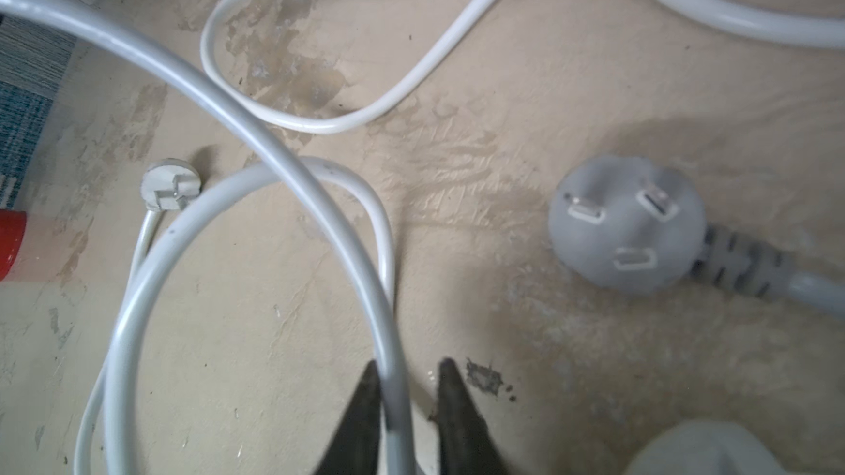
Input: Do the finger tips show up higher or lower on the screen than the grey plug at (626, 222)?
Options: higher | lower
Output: lower
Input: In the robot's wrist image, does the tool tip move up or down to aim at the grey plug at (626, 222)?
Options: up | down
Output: up
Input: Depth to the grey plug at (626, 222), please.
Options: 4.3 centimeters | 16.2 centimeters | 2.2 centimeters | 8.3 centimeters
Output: 8.3 centimeters
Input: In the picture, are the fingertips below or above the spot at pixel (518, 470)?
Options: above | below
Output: above
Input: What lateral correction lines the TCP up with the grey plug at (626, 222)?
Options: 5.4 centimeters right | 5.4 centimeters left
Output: 5.4 centimeters right
